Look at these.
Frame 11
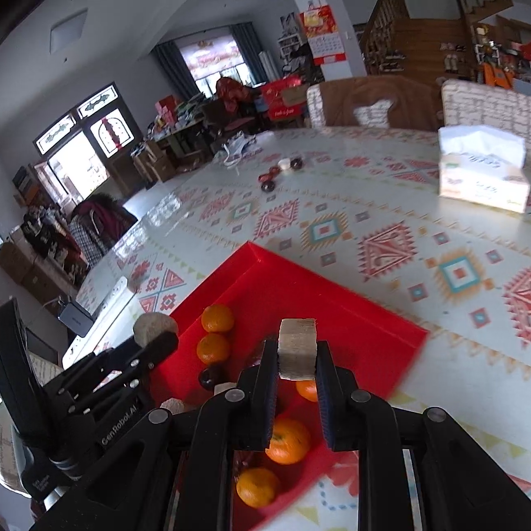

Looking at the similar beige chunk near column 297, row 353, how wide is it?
0.017 m
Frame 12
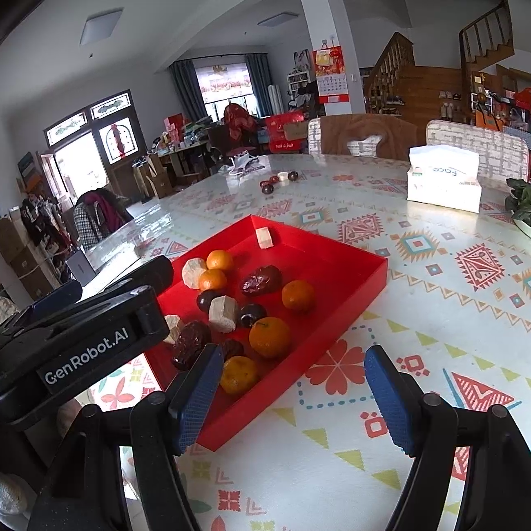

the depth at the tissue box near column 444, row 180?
0.345 m
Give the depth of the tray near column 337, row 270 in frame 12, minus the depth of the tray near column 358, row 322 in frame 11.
0.061 m
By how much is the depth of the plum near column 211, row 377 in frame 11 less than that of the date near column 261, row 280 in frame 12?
0.054 m
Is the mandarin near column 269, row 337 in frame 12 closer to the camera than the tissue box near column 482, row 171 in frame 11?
Yes
